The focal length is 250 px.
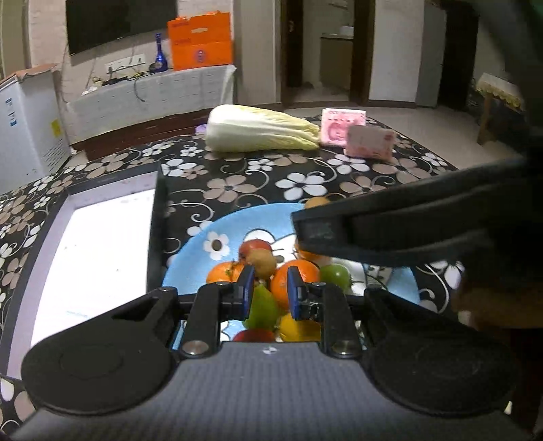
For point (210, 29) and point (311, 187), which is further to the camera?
point (210, 29)

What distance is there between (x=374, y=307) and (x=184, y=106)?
1791 millimetres

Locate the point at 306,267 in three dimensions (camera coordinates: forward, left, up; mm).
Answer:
(190, -27, -42)

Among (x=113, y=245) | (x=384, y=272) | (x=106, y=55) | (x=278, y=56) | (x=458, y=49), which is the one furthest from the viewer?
(x=458, y=49)

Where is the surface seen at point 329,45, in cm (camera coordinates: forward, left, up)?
(279.8, -78.2, 224.8)

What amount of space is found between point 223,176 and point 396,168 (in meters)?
0.296

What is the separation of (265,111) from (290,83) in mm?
3063

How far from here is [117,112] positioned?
4.640 feet

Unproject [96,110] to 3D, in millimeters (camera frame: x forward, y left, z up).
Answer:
(1340, 1207, 709)

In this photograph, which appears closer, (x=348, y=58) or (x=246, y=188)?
(x=246, y=188)

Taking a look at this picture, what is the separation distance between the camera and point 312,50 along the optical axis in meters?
2.993

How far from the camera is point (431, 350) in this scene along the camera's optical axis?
49 mm

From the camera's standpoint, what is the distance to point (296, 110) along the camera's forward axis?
2299 mm

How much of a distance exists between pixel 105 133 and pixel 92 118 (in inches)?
6.26

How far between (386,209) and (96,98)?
1.893 meters

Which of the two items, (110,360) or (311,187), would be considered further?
(311,187)

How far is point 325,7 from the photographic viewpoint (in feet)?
8.511

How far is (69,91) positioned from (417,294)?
8.128 feet

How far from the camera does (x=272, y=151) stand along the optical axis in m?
0.449

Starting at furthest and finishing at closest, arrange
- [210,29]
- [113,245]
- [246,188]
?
[210,29], [246,188], [113,245]

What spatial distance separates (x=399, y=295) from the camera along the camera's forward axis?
182 millimetres

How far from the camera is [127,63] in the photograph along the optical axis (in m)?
1.536

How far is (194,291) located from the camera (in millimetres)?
203
